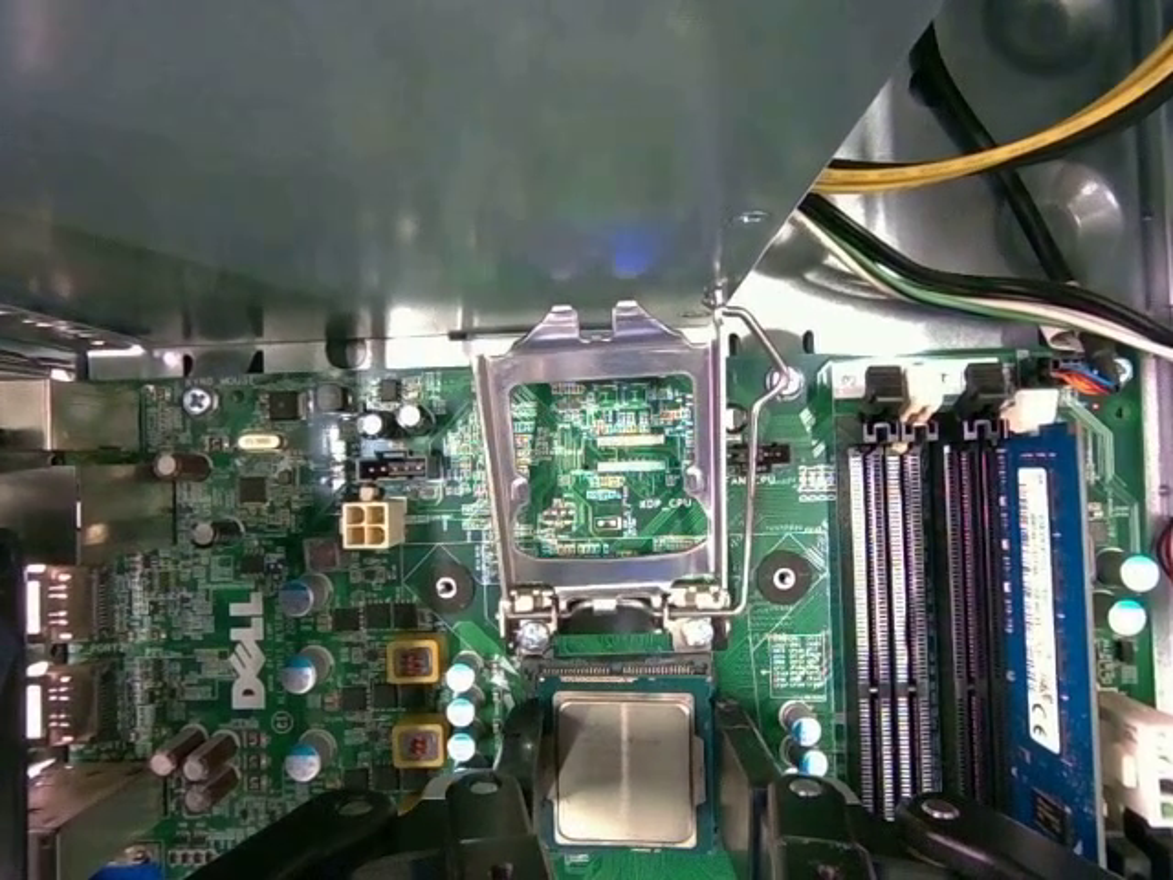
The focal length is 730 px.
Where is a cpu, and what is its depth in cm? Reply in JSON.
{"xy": [624, 767], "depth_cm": 15.3}
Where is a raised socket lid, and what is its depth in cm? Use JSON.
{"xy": [596, 358], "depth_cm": 14.0}
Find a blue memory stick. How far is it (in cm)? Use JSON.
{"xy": [1036, 626], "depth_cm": 13.9}
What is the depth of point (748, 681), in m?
0.160
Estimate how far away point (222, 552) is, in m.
0.165
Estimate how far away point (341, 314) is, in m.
0.145
